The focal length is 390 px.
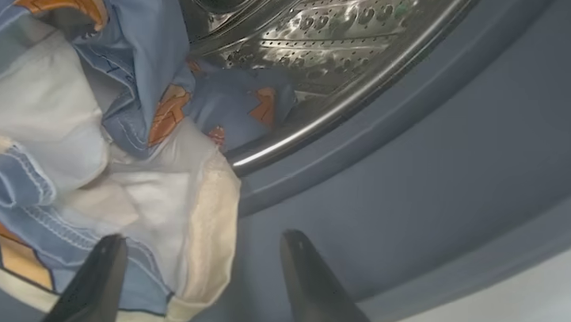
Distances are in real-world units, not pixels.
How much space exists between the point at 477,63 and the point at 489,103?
1.8 centimetres

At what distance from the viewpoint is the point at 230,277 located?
0.435ft

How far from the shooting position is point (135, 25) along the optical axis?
0.571 ft

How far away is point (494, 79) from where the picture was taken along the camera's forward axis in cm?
11.9

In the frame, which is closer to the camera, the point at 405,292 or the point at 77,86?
the point at 405,292

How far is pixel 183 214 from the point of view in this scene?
14.9 cm

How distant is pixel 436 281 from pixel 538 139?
4.2 centimetres

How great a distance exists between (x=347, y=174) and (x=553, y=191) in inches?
2.34

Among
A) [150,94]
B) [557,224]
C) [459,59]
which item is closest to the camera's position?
[557,224]

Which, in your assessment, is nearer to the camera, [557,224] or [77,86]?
[557,224]

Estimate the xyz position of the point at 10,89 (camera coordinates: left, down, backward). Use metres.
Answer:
(0.115, -0.031, -0.146)

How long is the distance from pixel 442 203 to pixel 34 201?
134 millimetres

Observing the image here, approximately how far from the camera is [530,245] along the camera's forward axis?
9.7cm

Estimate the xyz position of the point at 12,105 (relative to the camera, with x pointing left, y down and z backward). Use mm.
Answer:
(115, -24, -147)

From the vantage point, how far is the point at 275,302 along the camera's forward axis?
12.3 cm

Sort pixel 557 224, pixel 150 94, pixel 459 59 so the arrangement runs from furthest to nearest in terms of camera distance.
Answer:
pixel 150 94 > pixel 459 59 > pixel 557 224

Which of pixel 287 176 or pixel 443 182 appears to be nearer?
pixel 443 182

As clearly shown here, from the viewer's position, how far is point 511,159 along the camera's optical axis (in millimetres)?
106

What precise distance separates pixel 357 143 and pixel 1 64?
0.474 feet

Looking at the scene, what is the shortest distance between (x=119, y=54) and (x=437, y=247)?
6.20 inches

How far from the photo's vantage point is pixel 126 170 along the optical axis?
7.35 inches

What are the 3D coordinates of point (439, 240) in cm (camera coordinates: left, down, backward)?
(-4.0, 2.1, -11.1)

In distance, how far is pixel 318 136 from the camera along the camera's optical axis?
0.163 metres
